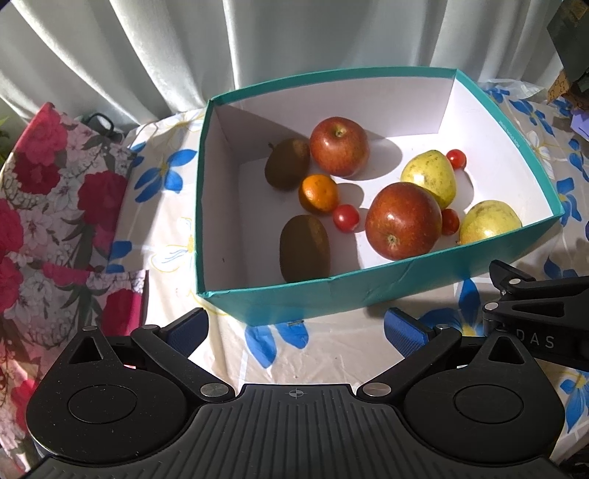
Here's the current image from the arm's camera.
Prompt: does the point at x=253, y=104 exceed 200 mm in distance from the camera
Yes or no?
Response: yes

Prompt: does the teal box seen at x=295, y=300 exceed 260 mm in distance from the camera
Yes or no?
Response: no

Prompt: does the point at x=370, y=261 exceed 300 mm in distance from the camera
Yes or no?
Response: no

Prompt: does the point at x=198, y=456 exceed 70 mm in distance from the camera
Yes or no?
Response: no

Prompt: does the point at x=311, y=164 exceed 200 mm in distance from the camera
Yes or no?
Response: yes

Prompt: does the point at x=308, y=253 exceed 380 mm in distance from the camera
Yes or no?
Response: no

